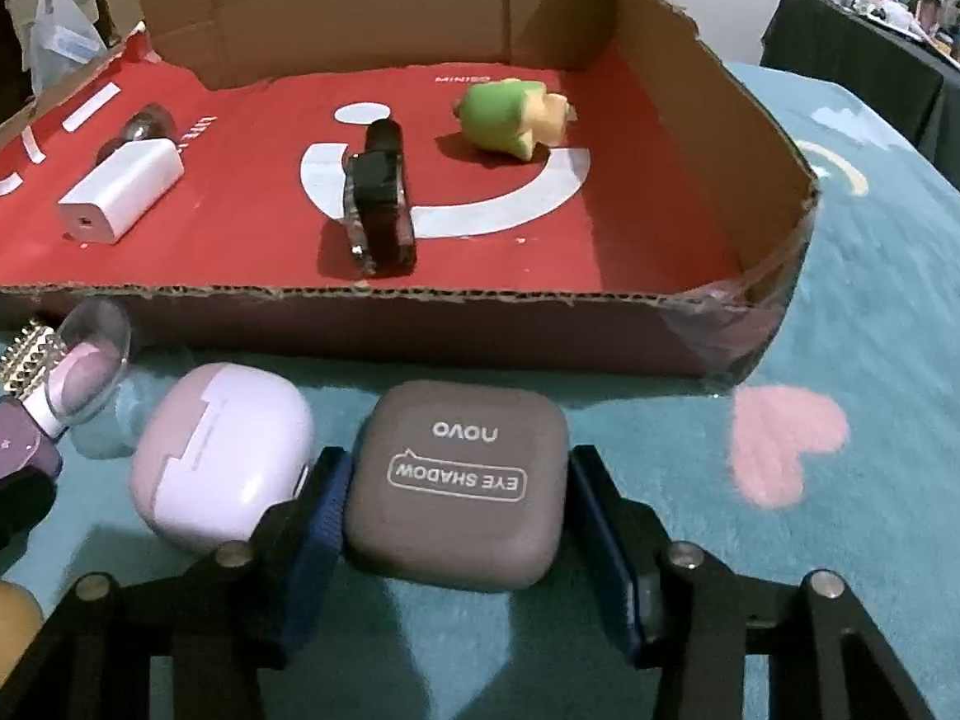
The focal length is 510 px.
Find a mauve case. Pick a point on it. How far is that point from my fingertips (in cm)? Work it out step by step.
Where the fingertips would meet: at (461, 470), depth ≈ 12.9 cm
Mauve case: at (457, 493), depth ≈ 10.4 cm
Forward = object depth - fingertip depth = 10.4 - 12.9 = -2.5 cm
Right of the fingertips ≈ -0.1 cm
Down from the fingertips ≈ -0.2 cm
Distance = √(forward² + right² + down²) = √((-2.5)² + (-0.1)² + (-0.2)²) = 2.5 cm
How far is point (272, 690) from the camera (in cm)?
8.7
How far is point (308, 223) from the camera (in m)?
0.20
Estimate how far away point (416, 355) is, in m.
0.14
